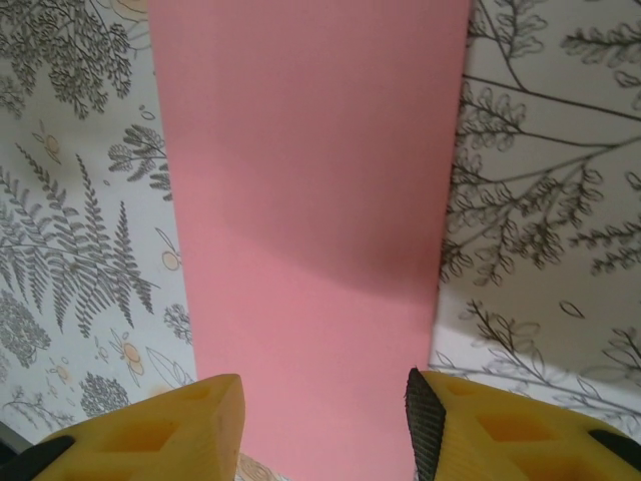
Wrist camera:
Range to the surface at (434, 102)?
Roughly 9.0 centimeters.
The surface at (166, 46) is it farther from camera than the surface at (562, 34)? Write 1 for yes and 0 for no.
1
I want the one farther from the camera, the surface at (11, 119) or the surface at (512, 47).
The surface at (11, 119).
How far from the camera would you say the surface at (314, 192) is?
Roughly 11.3 centimeters.
